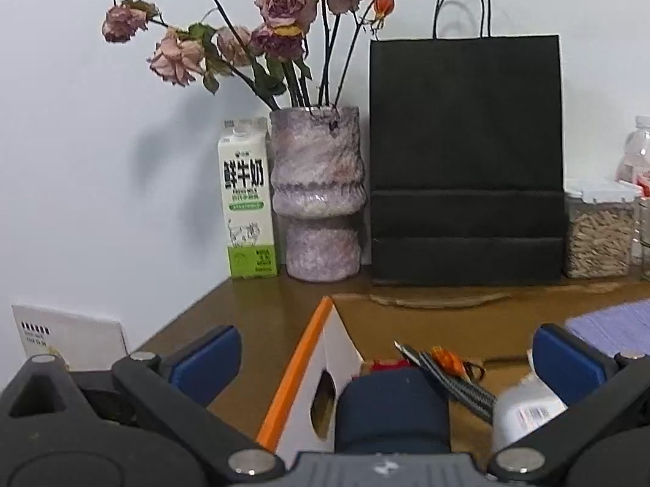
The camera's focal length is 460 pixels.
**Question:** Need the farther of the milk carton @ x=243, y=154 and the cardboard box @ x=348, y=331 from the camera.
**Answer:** The milk carton, it's more distant.

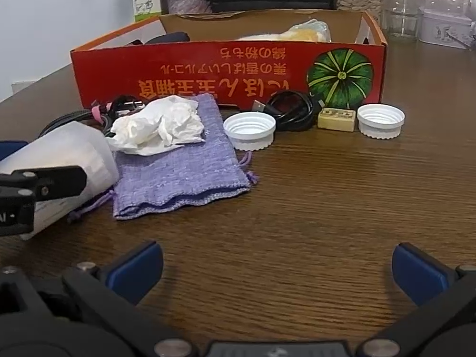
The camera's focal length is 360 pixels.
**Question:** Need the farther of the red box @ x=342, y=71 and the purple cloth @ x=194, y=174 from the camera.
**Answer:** The red box, it's more distant.

